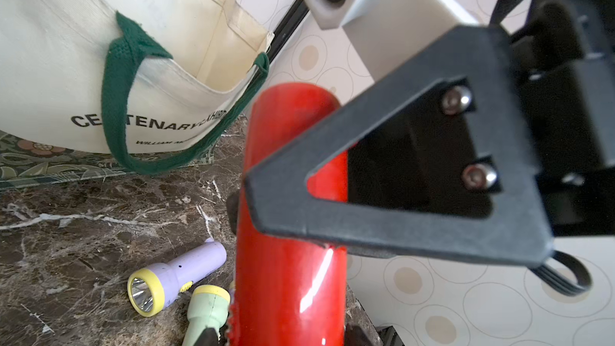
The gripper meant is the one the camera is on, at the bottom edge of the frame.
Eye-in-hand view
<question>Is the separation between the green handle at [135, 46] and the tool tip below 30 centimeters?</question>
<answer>yes</answer>
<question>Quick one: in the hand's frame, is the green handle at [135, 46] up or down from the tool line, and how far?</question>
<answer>up by 9.4 centimeters</answer>
